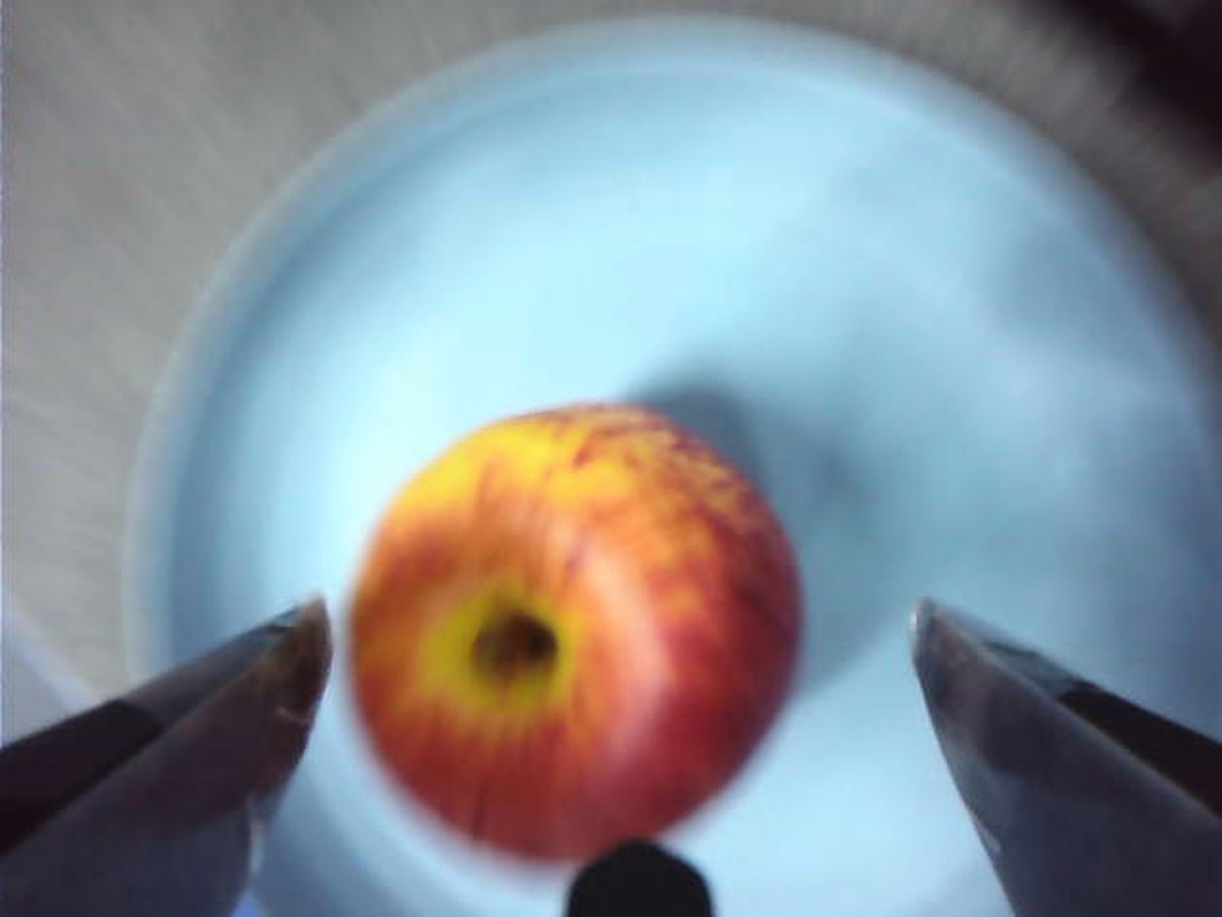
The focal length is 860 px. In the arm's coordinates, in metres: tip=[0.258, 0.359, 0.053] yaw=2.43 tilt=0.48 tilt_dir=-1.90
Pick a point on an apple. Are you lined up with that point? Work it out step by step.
Apple: at (575, 619)
Spot straight below the gripper: (625, 622)
Gap right in the image ≈ -0.002 m
Gap up in the image ≈ 0.004 m
Image right, in the arm's axes = (cos(yaw), sin(yaw)) = (cos(2.43), sin(2.43)) = (-0.757, 0.653)
Image up, in the arm's axes = (-sin(yaw), cos(yaw)) = (-0.653, -0.757)
Move = gap right × image right + gap up × image up = -0.002 × (-0.757, 0.653) + 0.004 × (-0.653, -0.757) = (-0.001, -0.004) m
Target = tip + move = (0.258, 0.359) + (-0.001, -0.004) = (0.257, 0.355) m
Distance to move = √((-0.001)² + (-0.004)²) = 0.004 m
Lined up (within 0.02 m)? 0.004 < 0.02, so yes
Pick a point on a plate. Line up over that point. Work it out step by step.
Plate: at (757, 230)
Spot straight below the gripper: (625, 622)
Gap right in the image ≈ 0.018 m
Gap up in the image ≈ 0.072 m
Image right, in the arm's axes = (cos(yaw), sin(yaw)) = (cos(2.43), sin(2.43)) = (-0.757, 0.653)
Image up, in the arm's axes = (-sin(yaw), cos(yaw)) = (-0.653, -0.757)
Move = gap right × image right + gap up × image up = 0.018 × (-0.757, 0.653) + 0.072 × (-0.653, -0.757) = (-0.061, -0.043) m
Target = tip + move = (0.258, 0.359) + (-0.061, -0.043) = (0.197, 0.316) m
Distance to move = √((-0.061)² + (-0.043)²) = 0.075 m
Lined up to begin with (within 0.02 m)? 0.075 ≥ 0.02, so no
